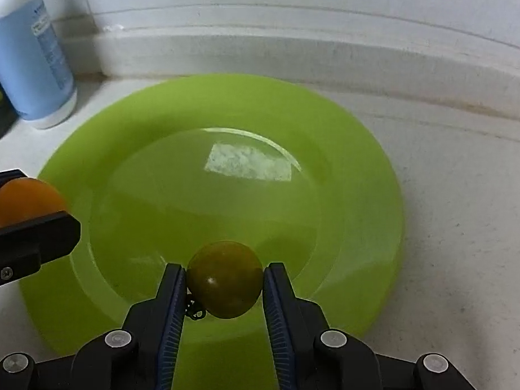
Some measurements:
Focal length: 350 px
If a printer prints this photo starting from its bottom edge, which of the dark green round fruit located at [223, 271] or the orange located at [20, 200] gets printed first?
the dark green round fruit
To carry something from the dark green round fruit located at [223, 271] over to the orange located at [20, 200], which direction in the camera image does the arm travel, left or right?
left
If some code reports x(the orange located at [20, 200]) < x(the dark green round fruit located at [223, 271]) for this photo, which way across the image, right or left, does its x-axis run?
right
